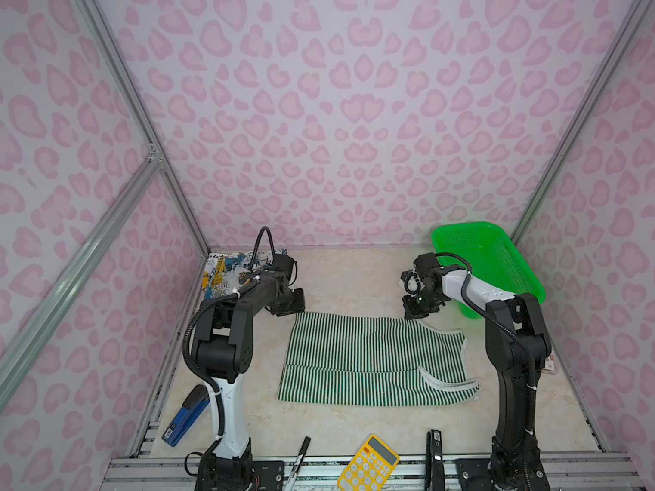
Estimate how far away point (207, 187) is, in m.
1.065
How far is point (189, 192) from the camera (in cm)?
107.4
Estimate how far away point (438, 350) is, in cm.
94.9
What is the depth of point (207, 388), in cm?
58.3
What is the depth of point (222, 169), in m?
1.018
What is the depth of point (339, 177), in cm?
104.9
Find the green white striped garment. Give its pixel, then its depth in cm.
(388, 360), 93.4 cm
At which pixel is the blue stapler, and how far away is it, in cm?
(187, 416), 80.4 cm
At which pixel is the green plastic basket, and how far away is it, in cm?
(485, 245), 120.8 cm
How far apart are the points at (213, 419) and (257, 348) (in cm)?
37.0
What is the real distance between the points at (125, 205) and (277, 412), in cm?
64.6
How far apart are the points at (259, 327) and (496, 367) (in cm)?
68.8
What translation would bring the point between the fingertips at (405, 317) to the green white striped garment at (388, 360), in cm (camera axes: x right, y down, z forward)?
-6.4, 11.6, -7.7
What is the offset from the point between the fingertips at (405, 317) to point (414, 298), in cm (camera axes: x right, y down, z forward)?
0.8, -6.6, -8.9
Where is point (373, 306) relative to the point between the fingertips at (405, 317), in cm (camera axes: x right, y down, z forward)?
-9.6, -3.0, 5.0
